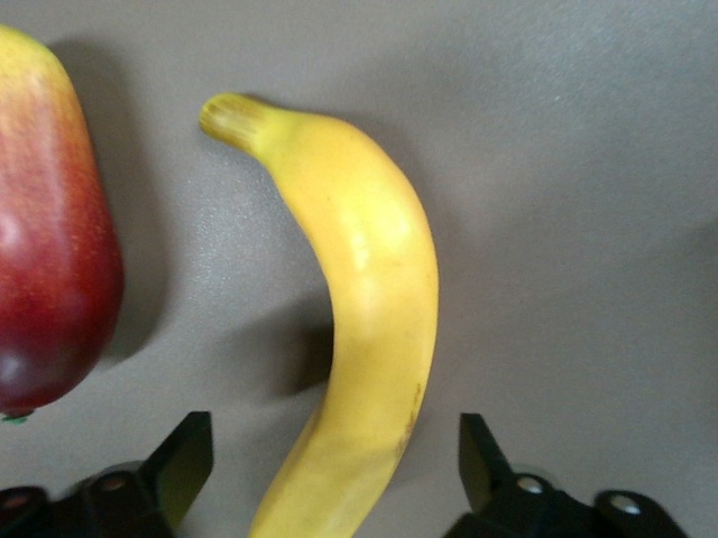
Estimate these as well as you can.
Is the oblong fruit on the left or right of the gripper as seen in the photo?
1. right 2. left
2.
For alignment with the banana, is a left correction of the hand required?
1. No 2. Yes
1.
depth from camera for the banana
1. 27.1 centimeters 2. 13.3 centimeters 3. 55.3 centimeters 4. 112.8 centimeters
2.
